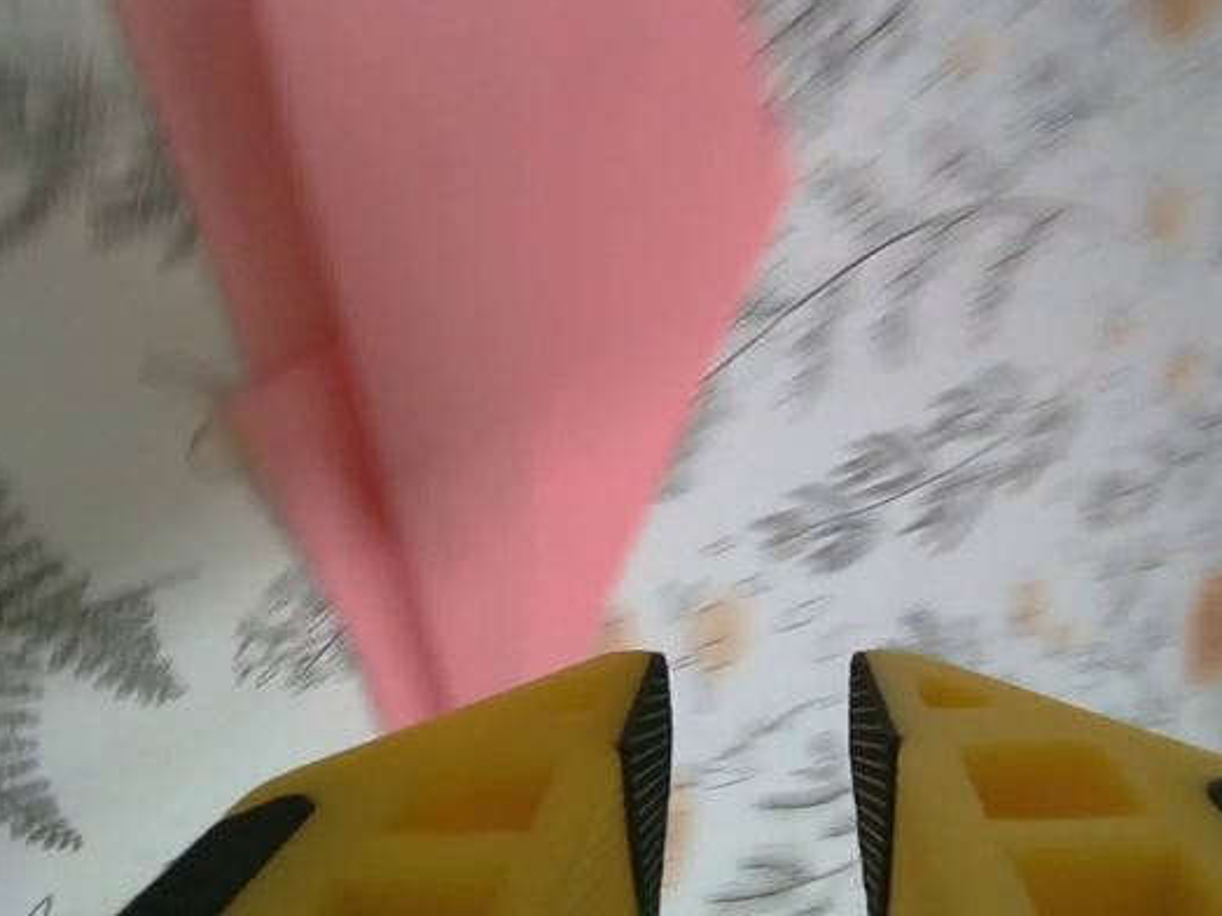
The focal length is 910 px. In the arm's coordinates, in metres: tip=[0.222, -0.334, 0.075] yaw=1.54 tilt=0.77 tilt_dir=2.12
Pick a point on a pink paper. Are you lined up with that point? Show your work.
Pink paper: pixel (489, 248)
Going straight down, the gripper lands at: (506, 560)
Error right in the image ≈ -0.002 m
Error up in the image ≈ 0.049 m
Image right, in the arm's axes = (cos(yaw), sin(yaw)) = (cos(1.54), sin(1.54)) = (0.031, 1.000)
Image up, in the arm's axes = (-sin(yaw), cos(yaw)) = (-1.000, 0.031)
Move = error right × image right + error up × image up = -0.002 × (0.031, 1.000) + 0.049 × (-1.000, 0.031) = (-0.049, 0.000) m
New position = tip + move = (0.222, -0.334) + (-0.049, 0.000) = (0.173, -0.334) m
Distance to move = √((-0.049)² + 0.000²) = 0.049 m
Lined up (within 0.02 m)? 0.049 ≥ 0.02, so no
